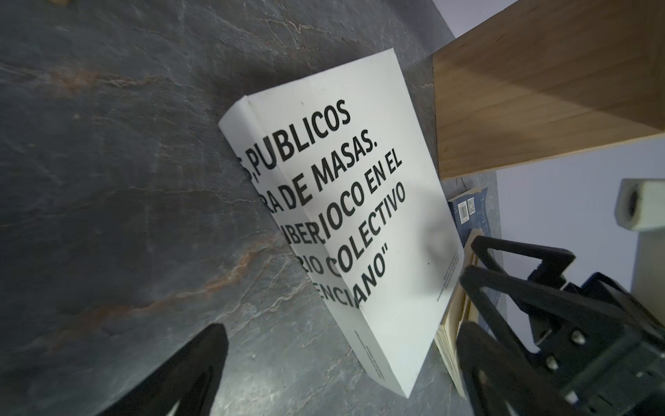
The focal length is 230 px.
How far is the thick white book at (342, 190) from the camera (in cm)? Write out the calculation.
Actual size ≈ 22.0 cm
Edges: (303, 78), (412, 388)
Apparent size = sqrt((412 - 303)^2 + (388 - 78)^2) = 329 px
Distance = focal length * actual size / apparent size = 230 * 22.0 / 329 = 15.4 cm
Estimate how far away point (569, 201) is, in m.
0.495
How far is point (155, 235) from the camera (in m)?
0.119
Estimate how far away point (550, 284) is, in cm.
21.8
